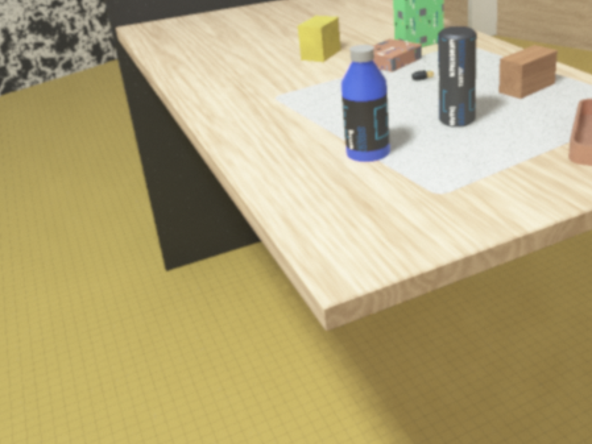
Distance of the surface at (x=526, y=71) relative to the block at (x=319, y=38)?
0.397 metres.
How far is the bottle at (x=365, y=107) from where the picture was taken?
0.837 metres.
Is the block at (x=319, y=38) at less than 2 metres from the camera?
Yes.
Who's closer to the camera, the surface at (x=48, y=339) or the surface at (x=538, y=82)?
The surface at (x=538, y=82).
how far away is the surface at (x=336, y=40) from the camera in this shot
1.269 metres.
